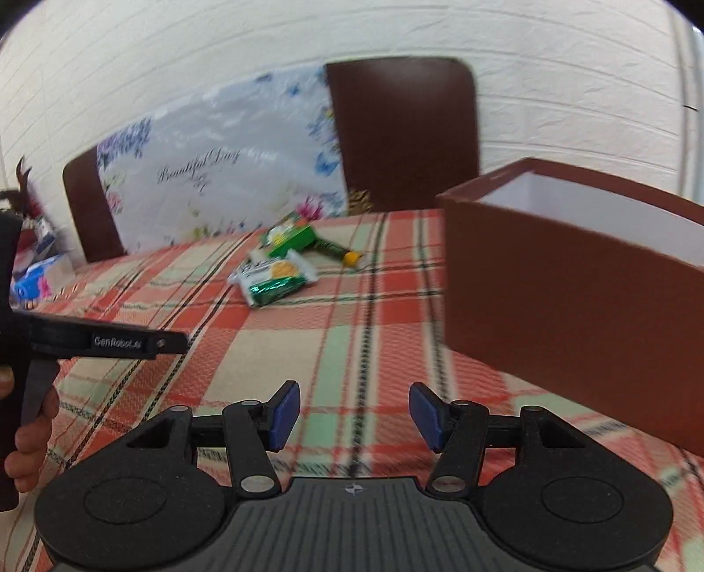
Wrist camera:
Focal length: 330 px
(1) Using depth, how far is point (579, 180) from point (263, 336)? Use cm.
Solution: Best guess: 32 cm.
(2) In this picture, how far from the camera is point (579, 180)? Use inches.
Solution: Estimated at 9 in.
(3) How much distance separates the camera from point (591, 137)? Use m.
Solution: That's 0.38 m.
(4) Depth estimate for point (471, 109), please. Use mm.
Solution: Looks like 388 mm.
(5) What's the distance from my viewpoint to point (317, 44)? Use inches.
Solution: Roughly 14 in from the viewpoint.
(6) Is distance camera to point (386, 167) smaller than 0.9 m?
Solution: Yes.
